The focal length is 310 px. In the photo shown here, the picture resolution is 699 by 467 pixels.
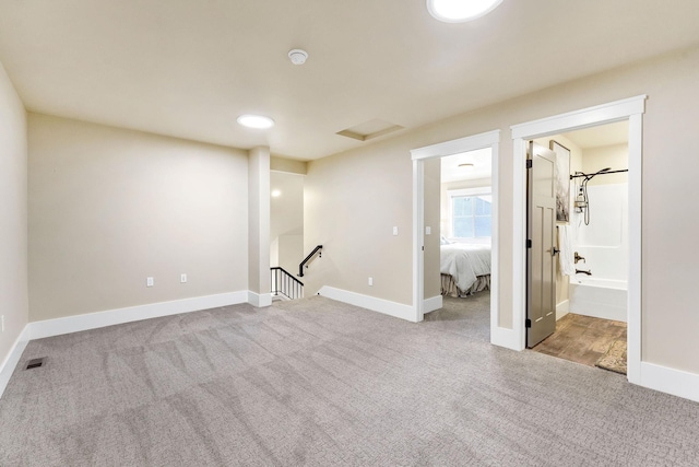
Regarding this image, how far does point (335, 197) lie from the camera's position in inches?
202

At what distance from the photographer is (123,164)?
379 cm

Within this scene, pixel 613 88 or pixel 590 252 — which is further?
pixel 590 252

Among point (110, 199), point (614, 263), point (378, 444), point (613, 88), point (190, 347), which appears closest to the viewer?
point (378, 444)

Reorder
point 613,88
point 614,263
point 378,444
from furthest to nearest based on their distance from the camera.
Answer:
1. point 614,263
2. point 613,88
3. point 378,444

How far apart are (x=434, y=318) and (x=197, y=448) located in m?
3.06

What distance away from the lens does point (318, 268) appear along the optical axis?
5531 millimetres

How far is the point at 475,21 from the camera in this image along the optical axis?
1818mm

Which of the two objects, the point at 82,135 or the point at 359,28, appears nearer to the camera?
the point at 359,28

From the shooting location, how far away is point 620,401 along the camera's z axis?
2094 millimetres

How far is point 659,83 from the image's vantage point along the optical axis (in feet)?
7.27

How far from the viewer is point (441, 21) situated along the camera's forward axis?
182cm

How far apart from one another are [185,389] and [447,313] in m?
3.26

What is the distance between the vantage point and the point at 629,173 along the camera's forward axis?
234cm

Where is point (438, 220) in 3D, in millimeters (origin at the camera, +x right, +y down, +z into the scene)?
(1304, -192, 4516)

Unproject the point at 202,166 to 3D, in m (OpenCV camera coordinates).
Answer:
(-2.12, -0.96, 4.45)

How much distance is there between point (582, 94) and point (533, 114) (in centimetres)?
37

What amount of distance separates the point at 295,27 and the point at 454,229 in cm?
795

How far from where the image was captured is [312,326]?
372 cm

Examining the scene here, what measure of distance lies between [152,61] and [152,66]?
7cm

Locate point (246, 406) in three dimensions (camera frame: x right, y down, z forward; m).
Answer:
(-0.69, 1.16, 2.07)

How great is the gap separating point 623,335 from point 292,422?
369cm

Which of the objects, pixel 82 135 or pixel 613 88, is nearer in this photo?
pixel 613 88
